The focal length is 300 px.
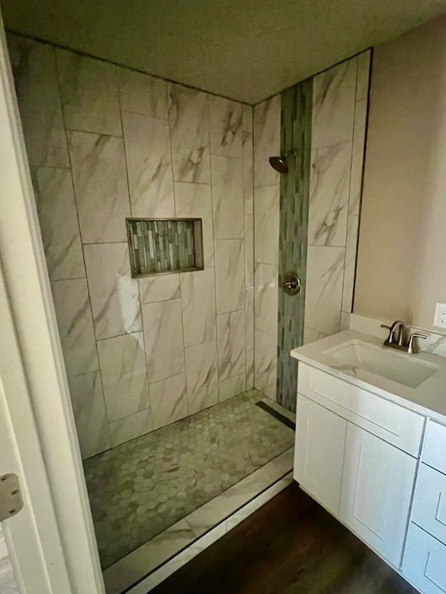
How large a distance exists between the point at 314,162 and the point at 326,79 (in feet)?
1.42

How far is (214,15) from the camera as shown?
131cm

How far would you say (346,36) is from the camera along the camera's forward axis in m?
1.43

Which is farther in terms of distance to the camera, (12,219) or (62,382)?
(62,382)

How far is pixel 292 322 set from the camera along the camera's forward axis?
2220 millimetres

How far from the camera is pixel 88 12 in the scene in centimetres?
132

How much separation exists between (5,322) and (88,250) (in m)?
1.41

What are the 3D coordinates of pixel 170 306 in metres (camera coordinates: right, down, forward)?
(-0.36, 0.07, 2.14)

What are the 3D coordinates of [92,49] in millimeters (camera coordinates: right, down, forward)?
(-654, -1250, 1581)

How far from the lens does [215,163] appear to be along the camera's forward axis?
216cm

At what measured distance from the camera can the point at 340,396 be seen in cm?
134

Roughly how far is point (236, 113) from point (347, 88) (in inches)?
32.0

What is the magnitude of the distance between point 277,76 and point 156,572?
266 centimetres

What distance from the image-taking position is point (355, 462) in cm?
131

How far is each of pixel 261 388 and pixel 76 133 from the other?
2.25 meters

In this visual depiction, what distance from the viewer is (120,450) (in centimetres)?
207

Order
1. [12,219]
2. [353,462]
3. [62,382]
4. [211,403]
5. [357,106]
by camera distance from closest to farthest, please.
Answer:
[12,219]
[62,382]
[353,462]
[357,106]
[211,403]

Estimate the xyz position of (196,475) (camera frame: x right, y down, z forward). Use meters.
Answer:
(-0.16, 1.08, 1.81)

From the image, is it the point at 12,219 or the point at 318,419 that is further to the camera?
the point at 318,419

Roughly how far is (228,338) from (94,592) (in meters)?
1.87

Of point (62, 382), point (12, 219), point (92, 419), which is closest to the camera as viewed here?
point (12, 219)

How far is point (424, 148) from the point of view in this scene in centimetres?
139
